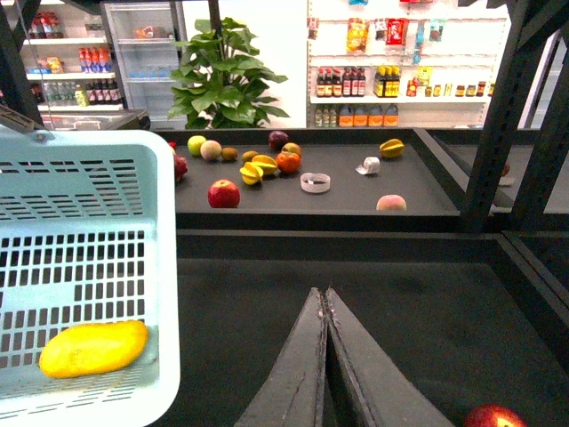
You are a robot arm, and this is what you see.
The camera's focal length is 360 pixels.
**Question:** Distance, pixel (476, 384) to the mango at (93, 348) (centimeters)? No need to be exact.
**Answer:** 56

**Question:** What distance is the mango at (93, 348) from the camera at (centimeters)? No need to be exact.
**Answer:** 42

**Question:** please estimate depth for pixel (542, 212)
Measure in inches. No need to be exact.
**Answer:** 31

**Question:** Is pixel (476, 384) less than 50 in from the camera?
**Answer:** yes

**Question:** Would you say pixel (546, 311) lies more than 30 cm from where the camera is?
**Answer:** yes

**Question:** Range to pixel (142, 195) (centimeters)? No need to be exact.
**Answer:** 47

